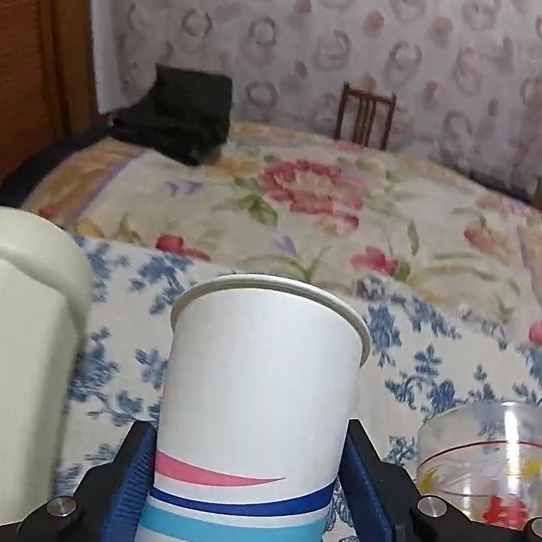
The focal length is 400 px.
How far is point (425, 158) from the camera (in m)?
1.642
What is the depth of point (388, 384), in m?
0.206
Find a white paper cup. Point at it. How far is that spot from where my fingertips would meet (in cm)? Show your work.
Where the fingertips would meet: pixel (248, 436), depth: about 12.9 cm
White paper cup: pixel (268, 356), depth: about 9.4 cm
Forward = object depth - fingertip depth = 9.4 - 12.9 = -3.5 cm
Right of the fingertips: about 0.4 cm
Down from the fingertips: about -2.9 cm
Distance = sqrt(forward^2 + right^2 + down^2) = sqrt((-3.5)^2 + 0.4^2 + (-2.9)^2) = 4.6 cm
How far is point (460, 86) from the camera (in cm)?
133.4
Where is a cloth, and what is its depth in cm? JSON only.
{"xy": [181, 119], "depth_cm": 93.3}
